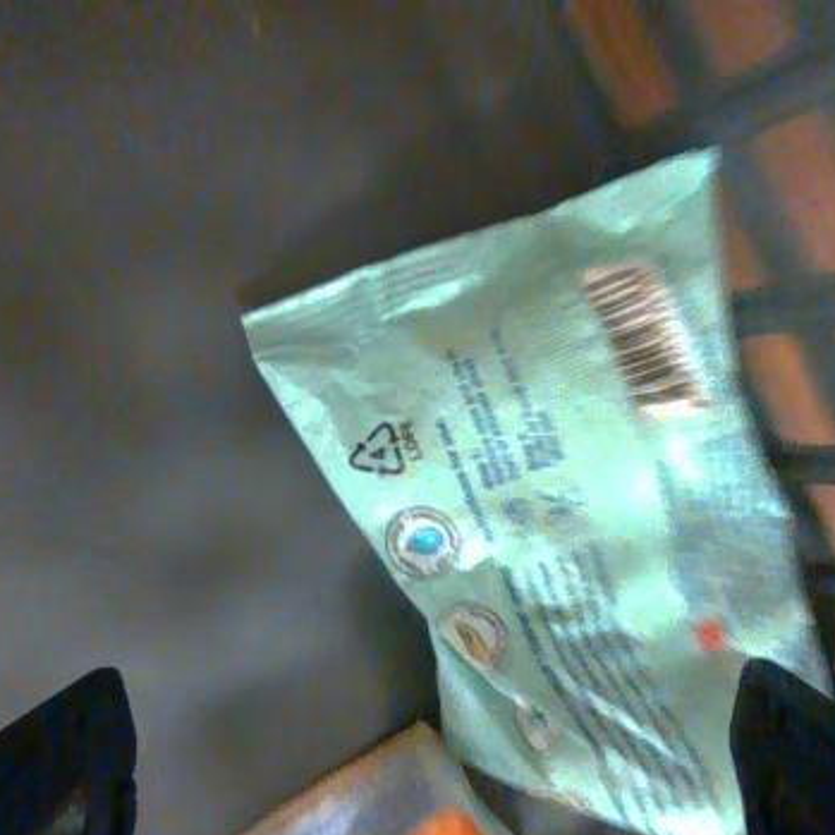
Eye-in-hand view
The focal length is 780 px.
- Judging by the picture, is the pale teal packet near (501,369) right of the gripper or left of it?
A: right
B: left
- A
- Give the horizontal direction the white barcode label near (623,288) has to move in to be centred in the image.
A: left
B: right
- A
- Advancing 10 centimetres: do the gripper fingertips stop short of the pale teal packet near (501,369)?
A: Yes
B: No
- B
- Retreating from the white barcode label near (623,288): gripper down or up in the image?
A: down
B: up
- A
